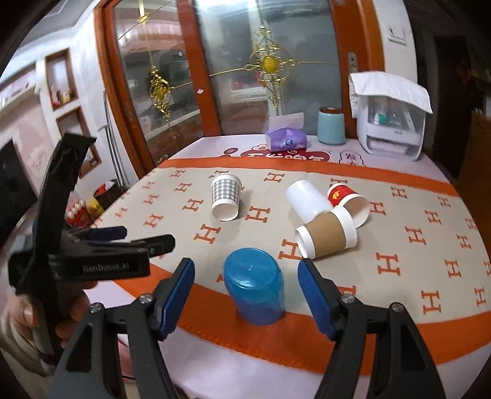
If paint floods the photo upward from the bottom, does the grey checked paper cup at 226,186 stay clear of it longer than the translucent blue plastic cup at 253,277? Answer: yes
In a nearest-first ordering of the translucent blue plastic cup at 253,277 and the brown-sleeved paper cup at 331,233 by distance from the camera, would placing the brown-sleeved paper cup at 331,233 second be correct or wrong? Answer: correct
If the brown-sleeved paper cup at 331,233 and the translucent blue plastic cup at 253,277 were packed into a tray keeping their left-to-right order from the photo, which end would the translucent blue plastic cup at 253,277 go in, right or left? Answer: left
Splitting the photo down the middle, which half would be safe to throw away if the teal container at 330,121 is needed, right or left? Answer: left
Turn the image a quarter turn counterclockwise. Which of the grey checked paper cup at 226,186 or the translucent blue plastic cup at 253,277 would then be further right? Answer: the translucent blue plastic cup
